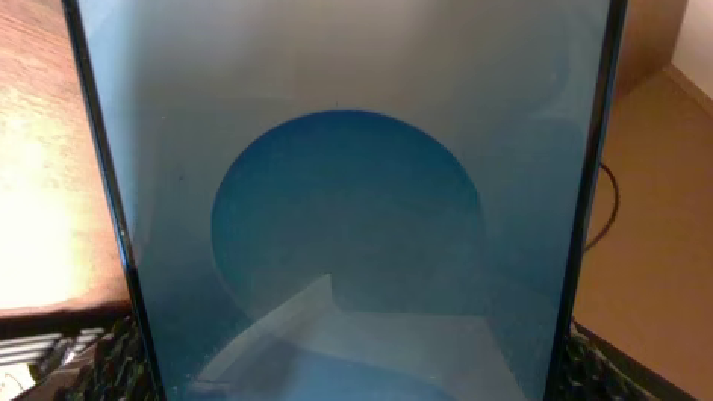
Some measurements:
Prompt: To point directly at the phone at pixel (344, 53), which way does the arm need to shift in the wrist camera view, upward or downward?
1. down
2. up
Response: 2

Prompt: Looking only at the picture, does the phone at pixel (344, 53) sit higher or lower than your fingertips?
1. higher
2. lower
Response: 1

